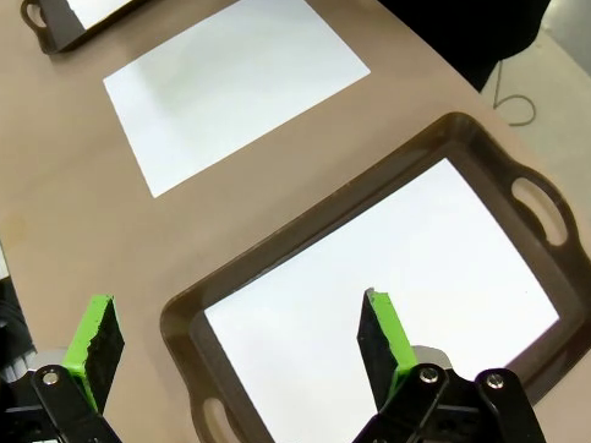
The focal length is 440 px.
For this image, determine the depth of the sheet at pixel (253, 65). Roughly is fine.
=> The sheet at pixel (253, 65) is at a depth of 55 centimeters.
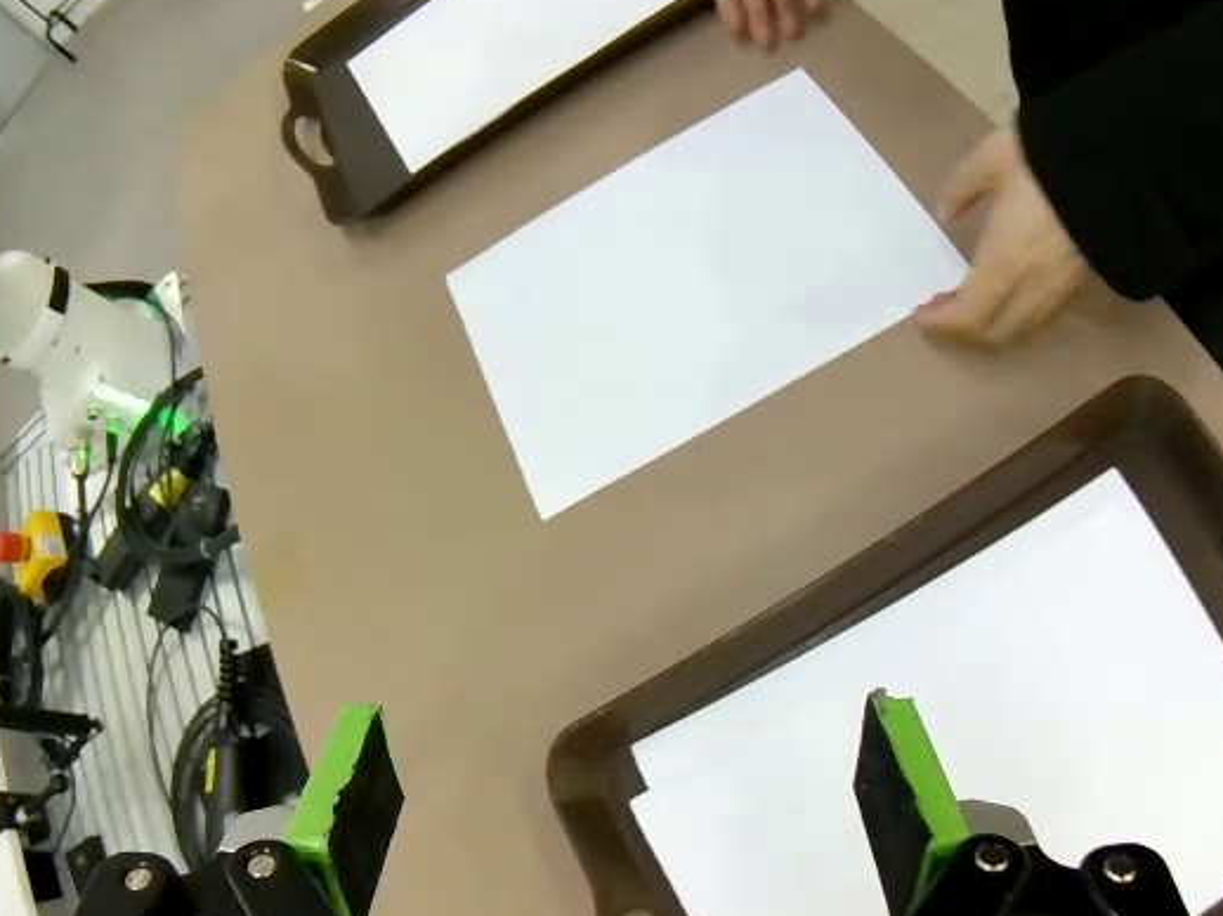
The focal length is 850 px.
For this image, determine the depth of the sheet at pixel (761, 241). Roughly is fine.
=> The sheet at pixel (761, 241) is at a depth of 52 centimeters.
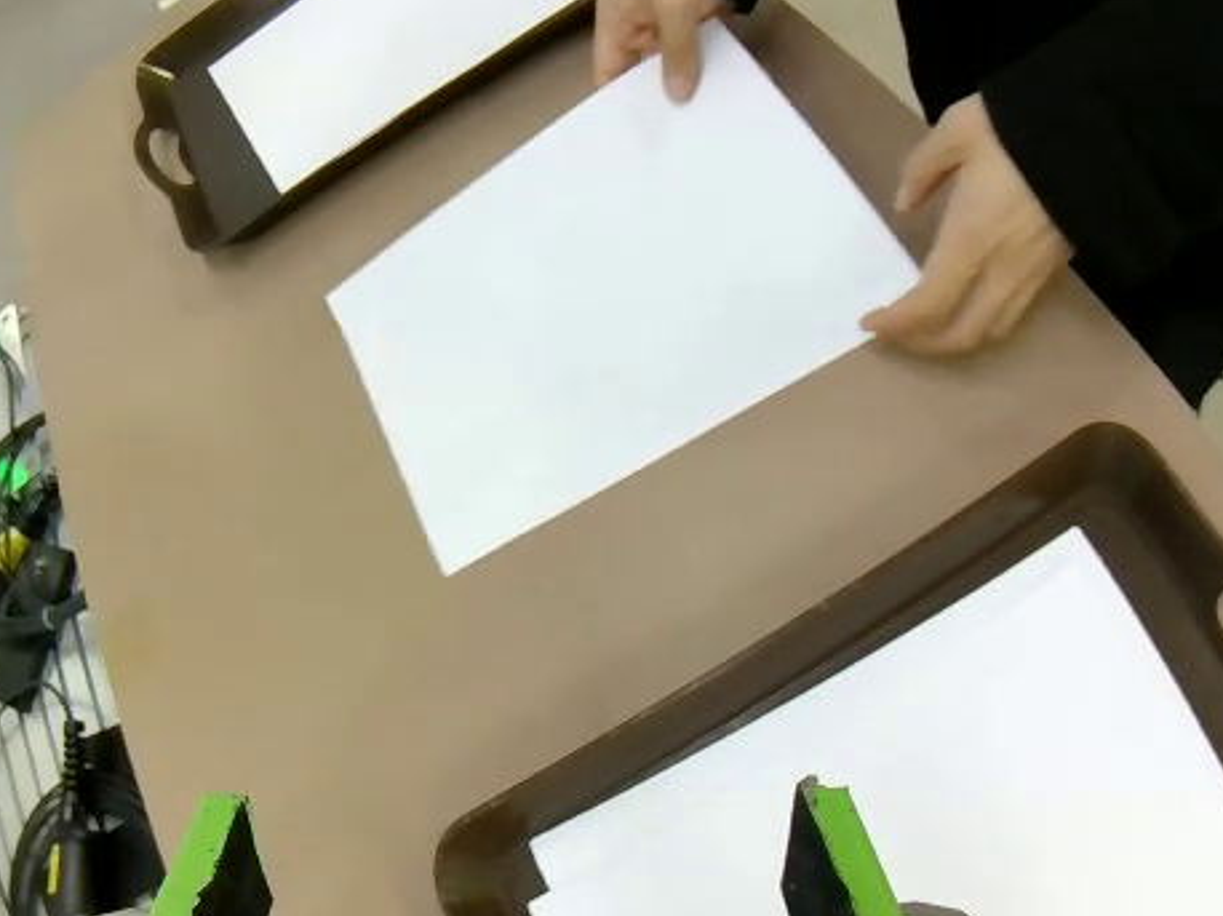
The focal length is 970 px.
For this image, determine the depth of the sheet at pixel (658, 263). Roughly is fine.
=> The sheet at pixel (658, 263) is at a depth of 52 centimeters.
